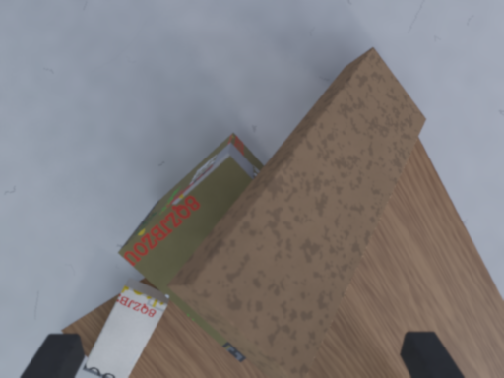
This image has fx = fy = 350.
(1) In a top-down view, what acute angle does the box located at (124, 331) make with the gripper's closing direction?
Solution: 62°
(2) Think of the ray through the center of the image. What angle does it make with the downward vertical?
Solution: 16°
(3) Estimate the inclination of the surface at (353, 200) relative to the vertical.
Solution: 46°
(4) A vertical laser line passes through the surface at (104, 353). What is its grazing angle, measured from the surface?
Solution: 90°
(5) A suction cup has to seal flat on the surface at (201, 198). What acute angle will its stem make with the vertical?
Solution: 0°
